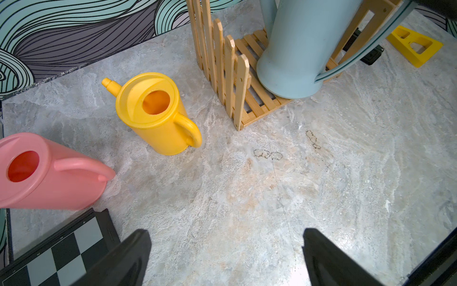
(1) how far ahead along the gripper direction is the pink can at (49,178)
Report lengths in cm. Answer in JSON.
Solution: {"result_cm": 10.9}
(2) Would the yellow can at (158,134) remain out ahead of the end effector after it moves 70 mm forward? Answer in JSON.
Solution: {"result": true}
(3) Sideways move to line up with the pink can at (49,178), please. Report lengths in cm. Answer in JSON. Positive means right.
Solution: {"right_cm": -23.4}
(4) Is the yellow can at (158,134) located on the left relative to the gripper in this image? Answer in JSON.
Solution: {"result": true}
